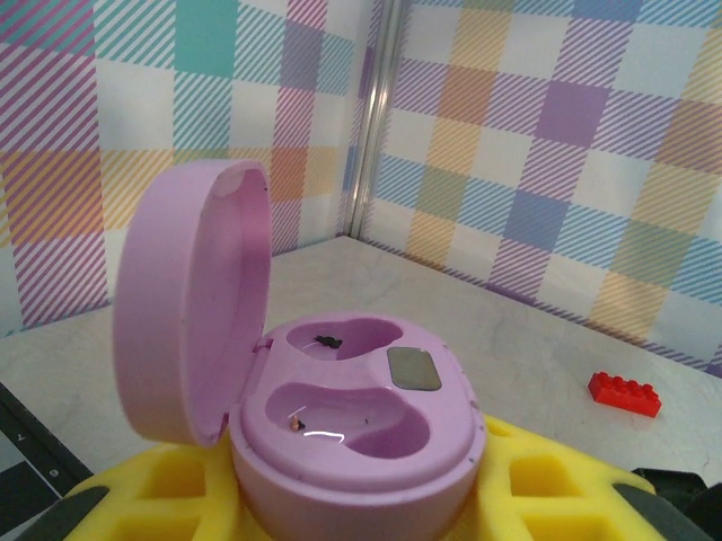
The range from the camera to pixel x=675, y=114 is 24.5 inches.
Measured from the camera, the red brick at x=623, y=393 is 18.8 inches away.
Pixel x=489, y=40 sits 28.6 inches from the camera.
